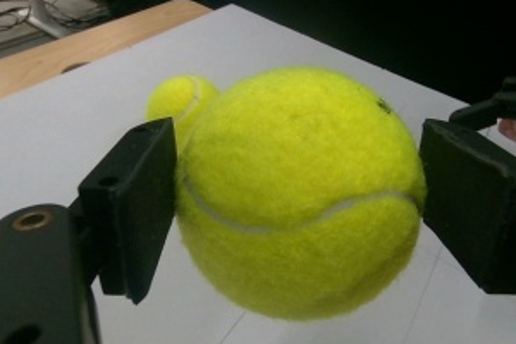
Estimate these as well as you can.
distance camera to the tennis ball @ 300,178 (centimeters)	8.6
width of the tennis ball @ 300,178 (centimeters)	6.7
